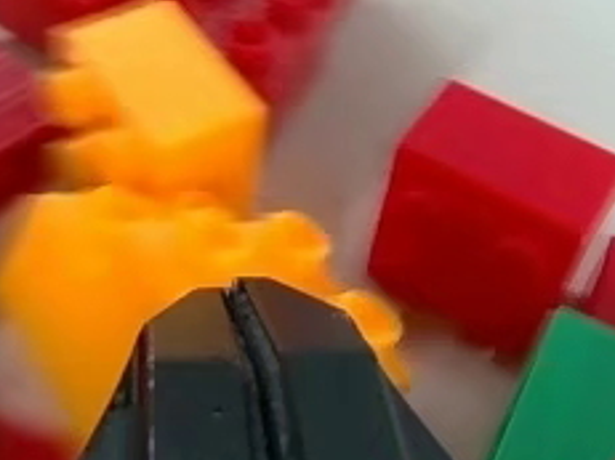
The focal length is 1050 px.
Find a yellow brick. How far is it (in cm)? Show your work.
Pixel: (163, 120)
Edge pixels: (45, 80), (265, 117)
Apparent size = √((265 − 45)² + (117 − 80)²) = 223 px
Physical size ≈ 3.4 cm
Depth = focal length × physical size / apparent size = 1050 × 3.4 / 223 = 16.0 cm
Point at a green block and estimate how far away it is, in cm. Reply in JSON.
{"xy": [589, 386], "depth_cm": 12.9}
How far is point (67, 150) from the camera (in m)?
0.16
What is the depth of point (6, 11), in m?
0.19
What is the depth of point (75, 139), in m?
0.16
